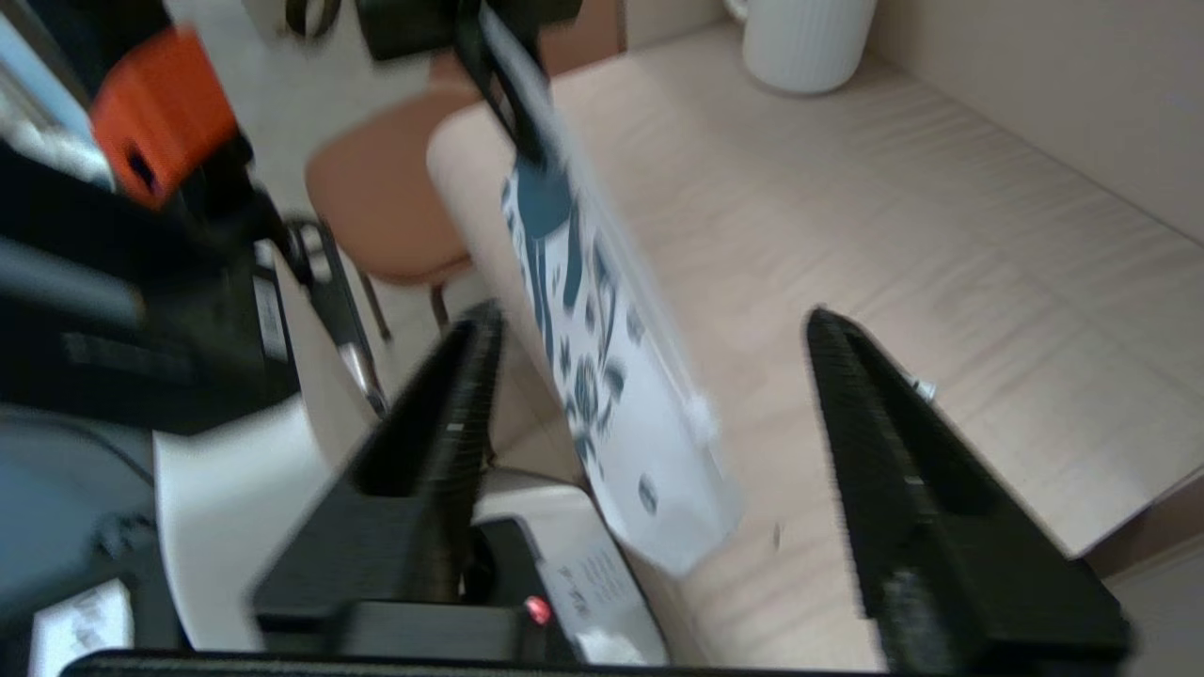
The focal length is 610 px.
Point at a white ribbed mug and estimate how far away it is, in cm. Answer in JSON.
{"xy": [808, 42], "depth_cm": 43.7}
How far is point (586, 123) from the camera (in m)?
0.478
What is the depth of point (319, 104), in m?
2.148
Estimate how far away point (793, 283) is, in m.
0.361
